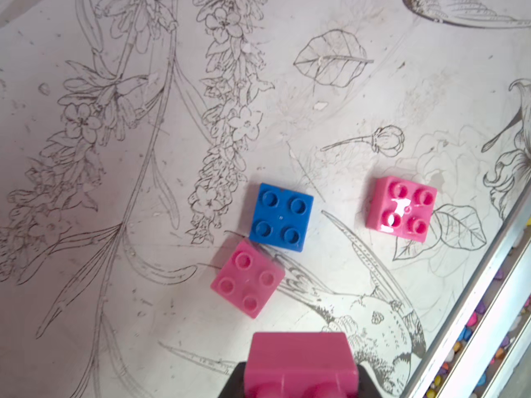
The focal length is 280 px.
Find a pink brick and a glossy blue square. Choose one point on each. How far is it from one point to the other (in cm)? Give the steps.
Pink brick: at (250, 276), depth ≈ 16.1 cm
Glossy blue square: at (283, 208), depth ≈ 16.0 cm
Difference in the image plane ≈ 4.2 cm
Depth difference = 16.1 - 16.0 = 0.1 cm
Total distance = √(difference in the image plane² + depth difference²) = √(4.2² + 0.1²) = 4.2 cm
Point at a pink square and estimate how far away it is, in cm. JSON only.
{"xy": [401, 208], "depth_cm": 16.5}
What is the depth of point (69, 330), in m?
0.170
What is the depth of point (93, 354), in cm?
17.2
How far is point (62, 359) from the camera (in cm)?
17.1
